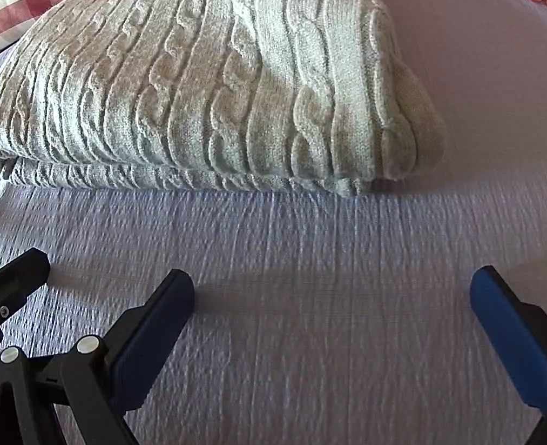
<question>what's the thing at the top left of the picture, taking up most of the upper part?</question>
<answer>it's a folded piece of pale cable-knit fabric, maybe a sweater or a blanket.</answer>
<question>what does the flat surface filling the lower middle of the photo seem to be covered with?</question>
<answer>it looks like it's covered with a slightly wrinkled purplish-grey fabric.</answer>
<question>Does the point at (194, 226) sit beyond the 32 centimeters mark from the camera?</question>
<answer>no</answer>
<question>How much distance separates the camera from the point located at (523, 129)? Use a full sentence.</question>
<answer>The image puts the point located at (523, 129) at a depth of 12.7 centimeters.</answer>
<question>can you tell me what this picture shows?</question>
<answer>it shows a cream or light grey cable-knit item folded on a greyish-purple cloth surface, with dark gripper parts at the lower left and right edges.</answer>
